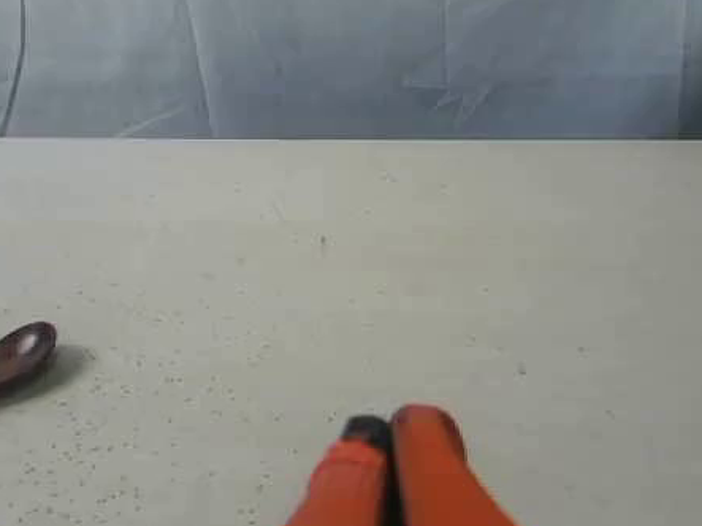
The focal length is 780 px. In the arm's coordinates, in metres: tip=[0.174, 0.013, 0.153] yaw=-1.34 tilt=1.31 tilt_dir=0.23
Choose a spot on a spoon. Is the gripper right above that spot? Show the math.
Spoon: at (22, 352)
Going straight down, the gripper lands: below the image
Gap right in the image ≈ -0.185 m
Gap up in the image ≈ 0.232 m
Image right, in the arm's axes = (cos(yaw), sin(yaw)) = (cos(-1.34), sin(-1.34)) = (0.229, -0.973)
Image up, in the arm's axes = (-sin(yaw), cos(yaw)) = (0.973, 0.229)
Move = gap right × image right + gap up × image up = -0.185 × (0.229, -0.973) + 0.232 × (0.973, 0.229) = (0.183, 0.233) m
Goal = tip + move = (0.174, 0.013) + (0.183, 0.233) = (0.357, 0.246) m
Length of the move = √(0.183² + 0.233²) = 0.296 m
Lined up (within 0.02 m)? 0.296 ≥ 0.02, so no
